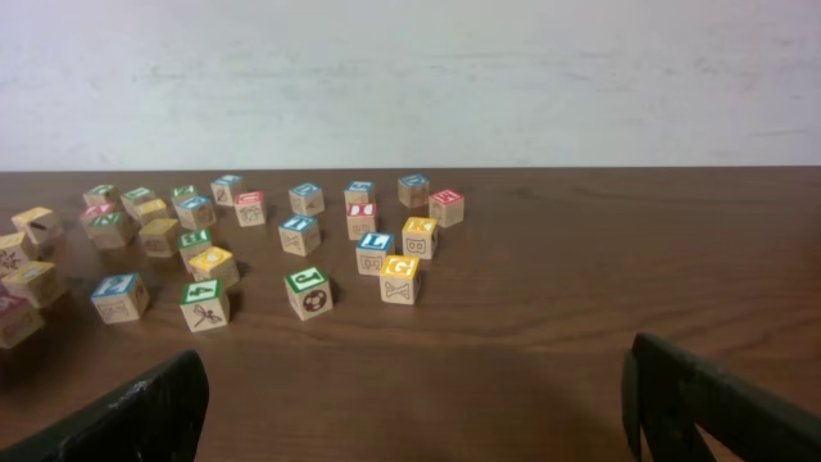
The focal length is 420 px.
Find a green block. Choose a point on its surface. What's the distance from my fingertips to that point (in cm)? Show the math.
Where the fingertips would meet: pixel (405, 382), depth ≈ 9.5 cm
Green block: pixel (312, 276), depth ≈ 35.2 cm
Forward = object depth − fingertip depth = 35.2 − 9.5 = 25.7 cm
Right of the fingertips ≈ -7.9 cm
Down from the fingertips ≈ 0.5 cm
Straight-line distance = √(forward² + right² + down²) = √(25.7² + (-7.9)² + 0.5²) = 26.9 cm
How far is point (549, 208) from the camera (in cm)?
49.6
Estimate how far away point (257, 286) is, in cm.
39.3
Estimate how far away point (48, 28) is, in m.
0.564
